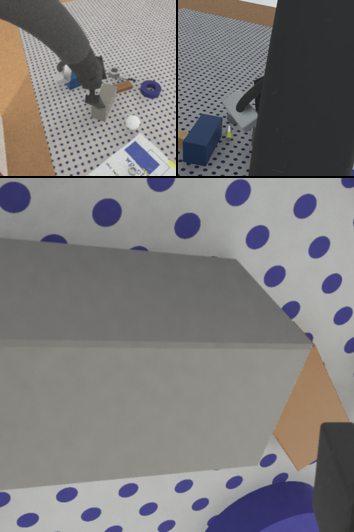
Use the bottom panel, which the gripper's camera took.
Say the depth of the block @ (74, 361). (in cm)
That's 12.7 cm.
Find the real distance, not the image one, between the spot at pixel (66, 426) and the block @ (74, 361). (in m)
Just about 0.019 m.
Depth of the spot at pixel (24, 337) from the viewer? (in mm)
About 121 mm from the camera.
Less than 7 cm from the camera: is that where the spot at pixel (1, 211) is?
No.
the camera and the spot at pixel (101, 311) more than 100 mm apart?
Yes.
